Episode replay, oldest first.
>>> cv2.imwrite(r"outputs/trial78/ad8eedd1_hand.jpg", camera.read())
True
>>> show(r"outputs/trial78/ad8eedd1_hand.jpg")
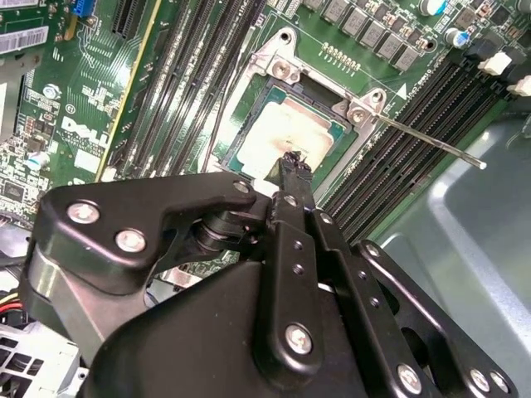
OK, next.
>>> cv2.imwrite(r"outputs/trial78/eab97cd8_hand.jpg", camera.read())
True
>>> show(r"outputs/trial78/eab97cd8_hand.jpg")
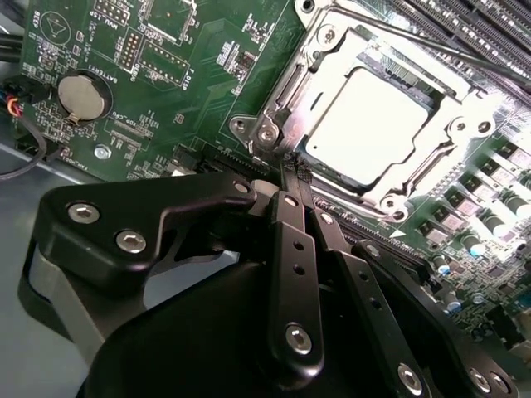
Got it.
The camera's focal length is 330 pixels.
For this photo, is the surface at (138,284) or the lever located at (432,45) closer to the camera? The surface at (138,284)
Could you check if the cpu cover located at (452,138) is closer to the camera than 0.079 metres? No
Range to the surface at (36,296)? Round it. 0.08 metres
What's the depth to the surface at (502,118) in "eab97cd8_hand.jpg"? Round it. 0.14 metres
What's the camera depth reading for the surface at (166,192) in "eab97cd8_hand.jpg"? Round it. 0.09 metres
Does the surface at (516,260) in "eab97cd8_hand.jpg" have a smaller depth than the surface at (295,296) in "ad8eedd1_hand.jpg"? No
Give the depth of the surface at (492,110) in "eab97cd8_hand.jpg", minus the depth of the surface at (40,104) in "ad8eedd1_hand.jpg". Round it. -0.03 metres
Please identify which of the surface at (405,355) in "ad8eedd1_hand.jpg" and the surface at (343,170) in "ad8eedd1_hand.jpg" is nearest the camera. The surface at (405,355) in "ad8eedd1_hand.jpg"
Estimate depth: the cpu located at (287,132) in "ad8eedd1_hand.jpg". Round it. 0.17 metres
